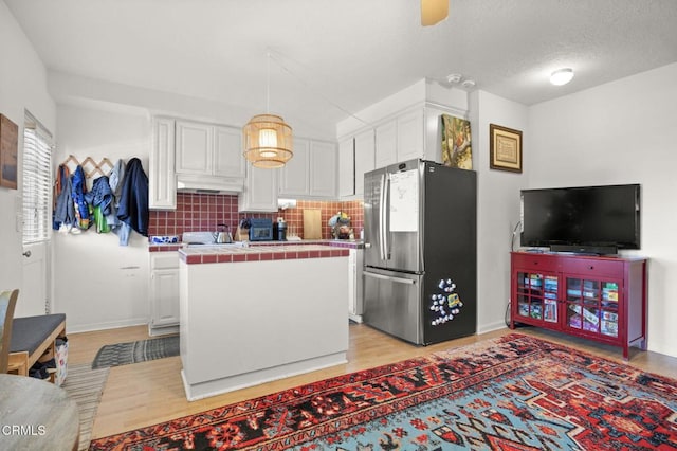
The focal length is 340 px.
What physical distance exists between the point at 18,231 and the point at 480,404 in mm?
3561

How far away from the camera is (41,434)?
0.62 meters

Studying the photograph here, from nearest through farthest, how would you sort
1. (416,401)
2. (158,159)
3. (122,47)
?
(416,401) < (122,47) < (158,159)

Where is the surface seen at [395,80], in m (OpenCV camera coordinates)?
(0.60, -1.52, 3.60)

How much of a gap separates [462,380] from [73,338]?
3.80 meters

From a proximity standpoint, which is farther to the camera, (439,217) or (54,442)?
(439,217)

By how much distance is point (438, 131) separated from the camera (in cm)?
363

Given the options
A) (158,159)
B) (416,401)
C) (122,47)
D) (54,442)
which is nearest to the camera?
(54,442)

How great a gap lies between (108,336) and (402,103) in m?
4.05

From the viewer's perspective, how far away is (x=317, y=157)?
16.1 ft

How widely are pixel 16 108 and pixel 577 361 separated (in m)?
4.93

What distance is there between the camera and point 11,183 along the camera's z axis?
7.97 ft

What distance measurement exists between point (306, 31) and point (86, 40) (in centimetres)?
184

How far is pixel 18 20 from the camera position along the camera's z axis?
101 inches

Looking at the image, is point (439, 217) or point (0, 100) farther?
point (439, 217)

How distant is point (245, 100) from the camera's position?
13.7 ft

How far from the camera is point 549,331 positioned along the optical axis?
3.82m

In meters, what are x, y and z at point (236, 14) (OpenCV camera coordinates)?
(-0.74, -1.53, 2.48)

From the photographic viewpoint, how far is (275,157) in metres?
2.67

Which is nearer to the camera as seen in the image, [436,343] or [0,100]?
[0,100]

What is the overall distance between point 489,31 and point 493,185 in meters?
1.74

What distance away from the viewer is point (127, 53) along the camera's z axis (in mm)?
3037

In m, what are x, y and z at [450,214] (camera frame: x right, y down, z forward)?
(1.13, -0.11, 3.47)
